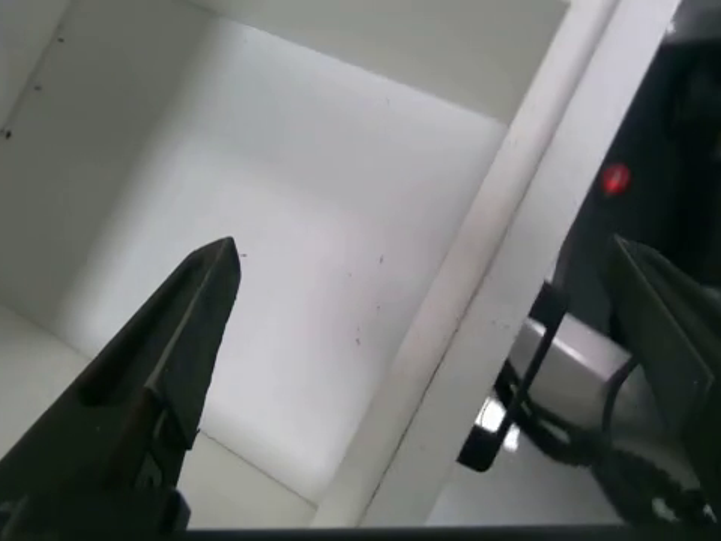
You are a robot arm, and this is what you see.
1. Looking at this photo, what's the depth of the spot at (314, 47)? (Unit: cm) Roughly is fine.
roughly 36 cm
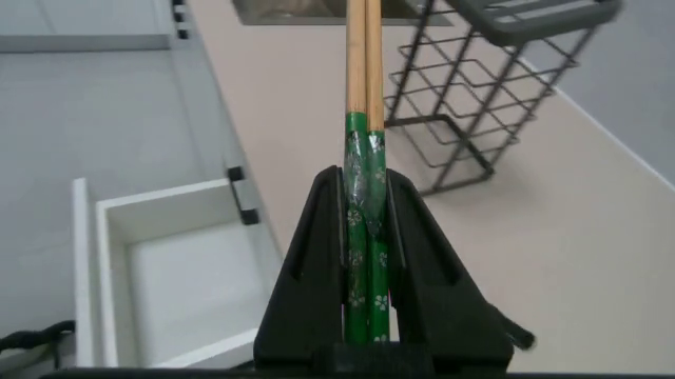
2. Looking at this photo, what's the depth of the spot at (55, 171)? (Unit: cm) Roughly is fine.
roughly 118 cm
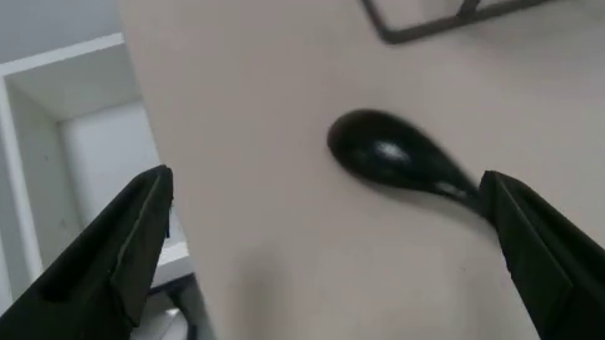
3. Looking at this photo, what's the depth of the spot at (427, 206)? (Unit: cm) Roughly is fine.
roughly 24 cm
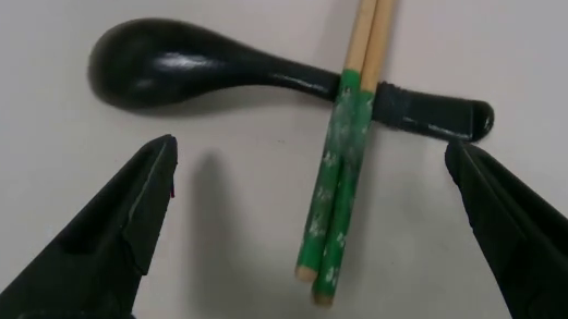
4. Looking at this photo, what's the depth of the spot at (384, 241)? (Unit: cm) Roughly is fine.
roughly 16 cm
